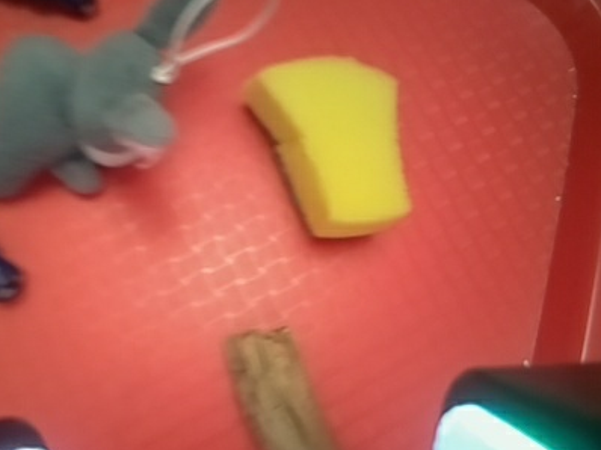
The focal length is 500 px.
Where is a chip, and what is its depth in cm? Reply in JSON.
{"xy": [287, 426], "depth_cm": 14.1}
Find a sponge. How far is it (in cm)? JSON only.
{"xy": [340, 147], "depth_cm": 14.6}
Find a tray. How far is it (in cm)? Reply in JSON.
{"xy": [473, 130], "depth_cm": 18.3}
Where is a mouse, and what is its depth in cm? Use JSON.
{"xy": [82, 107], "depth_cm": 13.0}
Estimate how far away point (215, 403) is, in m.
0.157
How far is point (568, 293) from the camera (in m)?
0.168
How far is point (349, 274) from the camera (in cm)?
16.9
